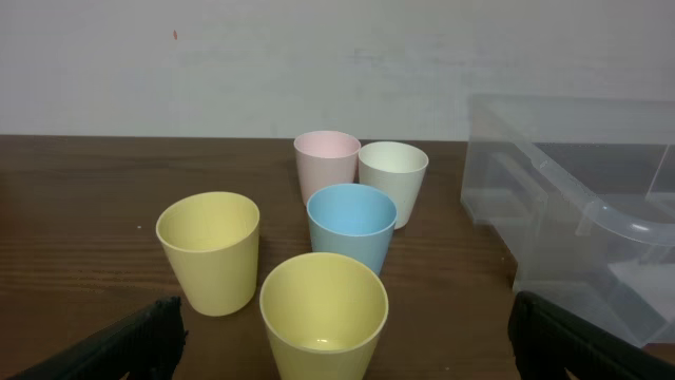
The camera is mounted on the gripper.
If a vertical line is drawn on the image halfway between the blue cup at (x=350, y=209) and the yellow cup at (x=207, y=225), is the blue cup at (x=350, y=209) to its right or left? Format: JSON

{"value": "right"}

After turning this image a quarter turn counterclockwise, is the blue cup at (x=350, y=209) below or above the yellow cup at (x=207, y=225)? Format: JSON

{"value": "above"}

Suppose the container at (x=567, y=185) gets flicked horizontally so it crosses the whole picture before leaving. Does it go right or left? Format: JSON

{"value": "left"}

